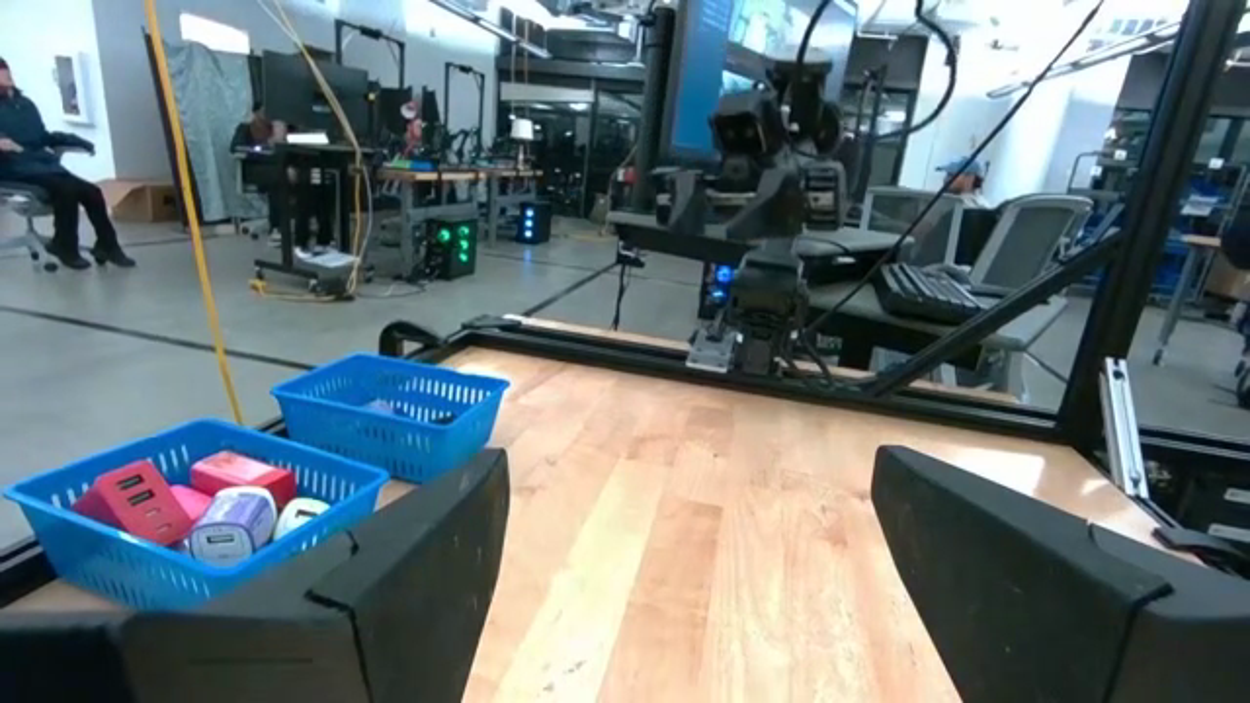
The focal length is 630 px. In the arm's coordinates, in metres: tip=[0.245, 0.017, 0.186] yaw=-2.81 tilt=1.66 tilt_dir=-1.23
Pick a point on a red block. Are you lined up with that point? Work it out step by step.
Red block: at (223, 471)
Where the gripper would land if lowered vertically: below the picture
Gap right in the picture ≈ -0.236 m
Gap up in the picture ≈ 0.234 m
Picture right, in the arm's axes = (cos(yaw), sin(yaw)) = (cos(-2.81), sin(-2.81)) = (-0.946, -0.326)
Picture up, in the arm's axes = (-sin(yaw), cos(yaw)) = (0.326, -0.946)
Move = gap right × picture right + gap up × picture up = -0.236 × (-0.946, -0.326) + 0.234 × (0.326, -0.946) = (0.300, -0.144) m
New position = tip + move = (0.245, 0.017) + (0.300, -0.144) = (0.545, -0.127) m
Distance to move = √(0.300² + (-0.144)²) = 0.333 m
Lined up (within 0.02 m)? 0.333 ≥ 0.02, so no
